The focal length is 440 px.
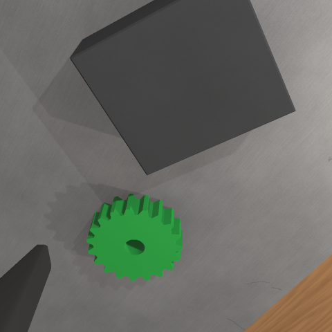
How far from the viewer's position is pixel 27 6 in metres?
0.217

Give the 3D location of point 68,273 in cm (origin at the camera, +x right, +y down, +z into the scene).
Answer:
(-6.9, 7.5, 31.3)

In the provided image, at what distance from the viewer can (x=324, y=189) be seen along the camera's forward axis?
0.873 ft

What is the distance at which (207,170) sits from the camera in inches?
10.33

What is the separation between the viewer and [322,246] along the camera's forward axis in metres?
0.290

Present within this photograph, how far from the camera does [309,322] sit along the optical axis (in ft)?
1.088

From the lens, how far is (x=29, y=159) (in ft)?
0.864

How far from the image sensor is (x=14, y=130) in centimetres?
25.4

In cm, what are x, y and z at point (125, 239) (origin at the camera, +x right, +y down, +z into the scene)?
(-2.5, 4.5, 27.3)

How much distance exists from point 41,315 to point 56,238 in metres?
0.081

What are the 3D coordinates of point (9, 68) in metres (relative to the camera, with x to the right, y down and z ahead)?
(-0.082, -0.051, 0.234)

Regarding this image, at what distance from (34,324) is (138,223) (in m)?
0.145

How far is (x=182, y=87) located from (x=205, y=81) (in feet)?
0.037

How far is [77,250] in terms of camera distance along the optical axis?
0.987 ft

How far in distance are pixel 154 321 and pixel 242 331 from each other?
0.222 ft

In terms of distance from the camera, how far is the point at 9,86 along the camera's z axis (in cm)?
23.9

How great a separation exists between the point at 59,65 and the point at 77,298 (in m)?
0.177
